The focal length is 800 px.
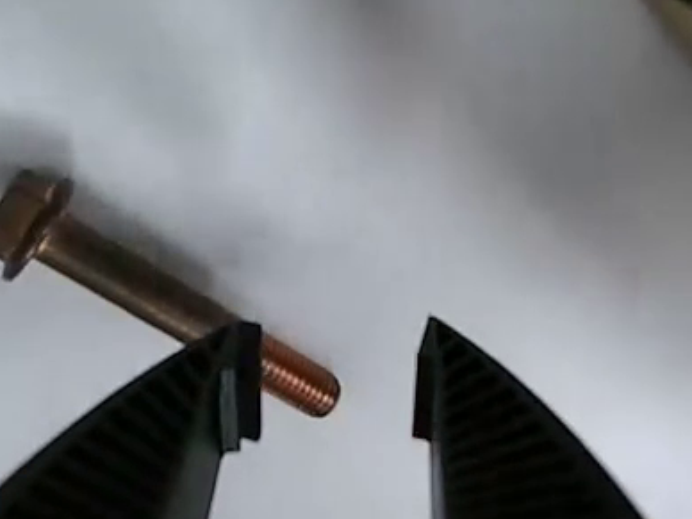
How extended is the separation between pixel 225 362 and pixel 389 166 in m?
0.053

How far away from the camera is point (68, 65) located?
0.138 metres

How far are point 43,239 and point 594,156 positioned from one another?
0.103 m

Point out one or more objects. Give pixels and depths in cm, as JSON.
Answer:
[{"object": "copper bolt", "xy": [138, 273], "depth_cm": 15.1}]

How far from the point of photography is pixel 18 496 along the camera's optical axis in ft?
0.291

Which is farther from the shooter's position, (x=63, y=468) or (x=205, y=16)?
(x=205, y=16)

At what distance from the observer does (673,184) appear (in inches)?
6.20

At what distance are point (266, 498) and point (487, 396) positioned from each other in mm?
91

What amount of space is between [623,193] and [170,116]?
87 millimetres

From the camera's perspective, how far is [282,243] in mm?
157

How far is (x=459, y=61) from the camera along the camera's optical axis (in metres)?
0.143

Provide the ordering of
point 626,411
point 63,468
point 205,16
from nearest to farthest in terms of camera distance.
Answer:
point 63,468, point 205,16, point 626,411

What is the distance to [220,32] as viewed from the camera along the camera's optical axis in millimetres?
138

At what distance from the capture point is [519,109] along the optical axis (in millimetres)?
148

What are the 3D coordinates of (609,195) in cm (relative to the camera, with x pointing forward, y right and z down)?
(15.7, 5.0, -1.2)

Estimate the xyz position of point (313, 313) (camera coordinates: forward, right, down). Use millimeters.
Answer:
(164, -7, 11)

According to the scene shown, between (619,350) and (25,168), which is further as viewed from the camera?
(619,350)

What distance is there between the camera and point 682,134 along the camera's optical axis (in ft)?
0.501
